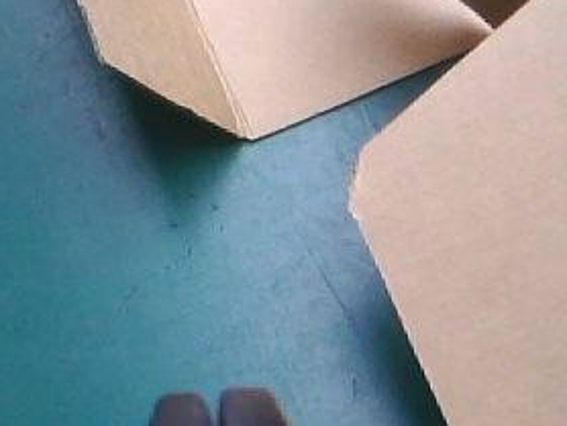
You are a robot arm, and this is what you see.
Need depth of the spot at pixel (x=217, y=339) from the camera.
Estimated at 14.2 inches.
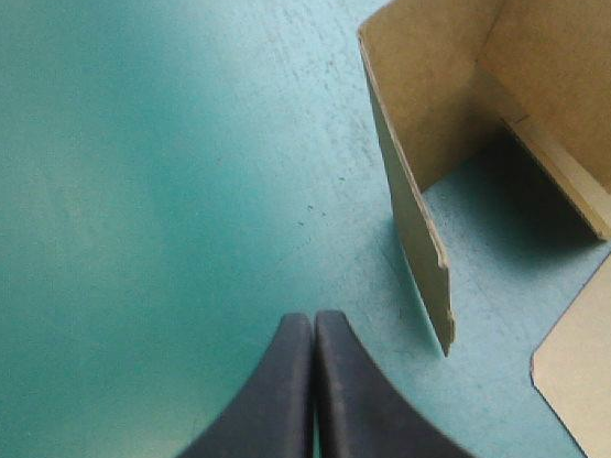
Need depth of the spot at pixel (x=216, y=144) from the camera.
Estimated at 15.8 inches.
